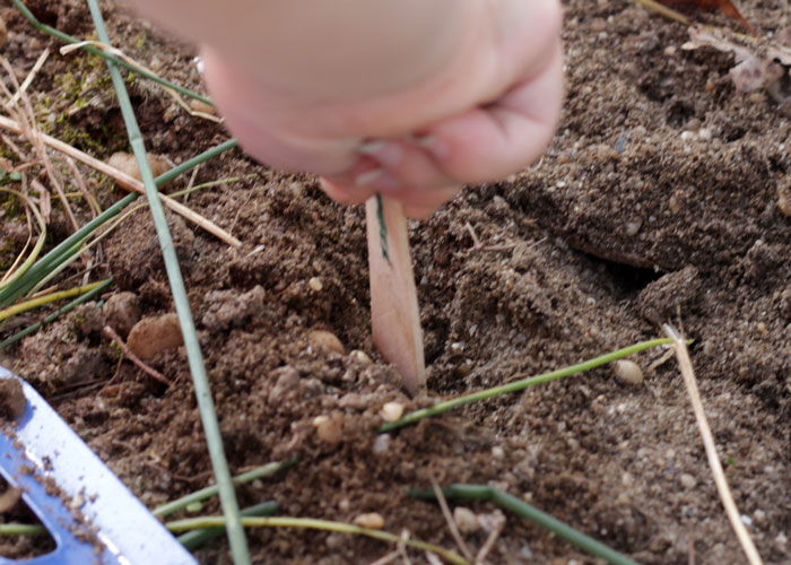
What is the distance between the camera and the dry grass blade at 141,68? 18.9 inches
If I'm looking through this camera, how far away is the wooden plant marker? 14.8 inches
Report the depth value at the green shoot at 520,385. 14.3 inches
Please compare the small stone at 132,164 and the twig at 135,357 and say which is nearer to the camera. the twig
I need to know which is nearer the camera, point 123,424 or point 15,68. point 123,424
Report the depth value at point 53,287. 17.0 inches
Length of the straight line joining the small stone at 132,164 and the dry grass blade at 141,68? 1.7 inches
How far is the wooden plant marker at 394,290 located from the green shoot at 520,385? 1.9 inches
